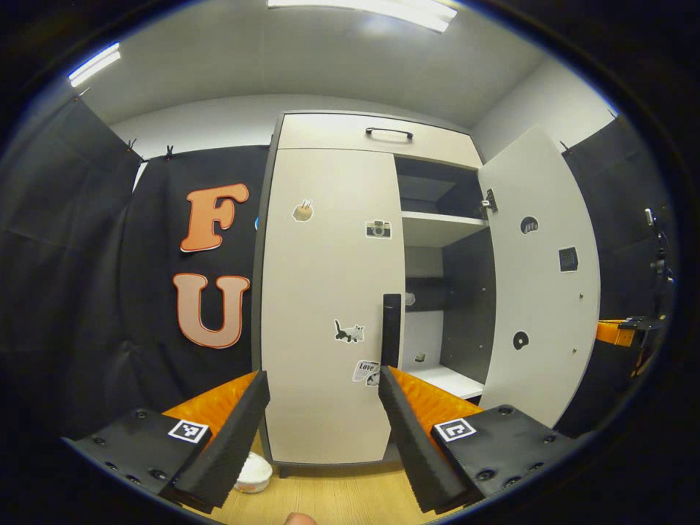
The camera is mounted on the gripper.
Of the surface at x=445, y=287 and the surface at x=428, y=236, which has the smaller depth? The surface at x=428, y=236
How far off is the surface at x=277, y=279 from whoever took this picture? 39.1 centimeters
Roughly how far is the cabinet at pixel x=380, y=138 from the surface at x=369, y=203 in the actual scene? 21.2 centimeters
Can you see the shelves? Yes
